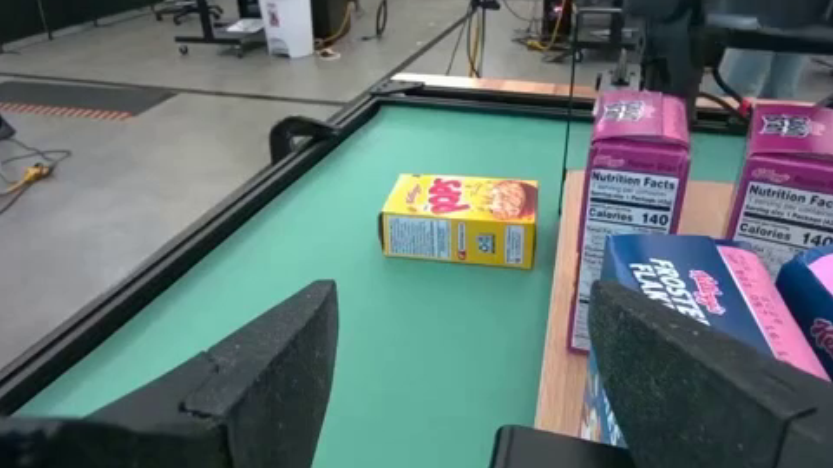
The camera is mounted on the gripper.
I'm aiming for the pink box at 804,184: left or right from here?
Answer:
Right.
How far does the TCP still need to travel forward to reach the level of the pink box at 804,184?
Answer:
108 millimetres.
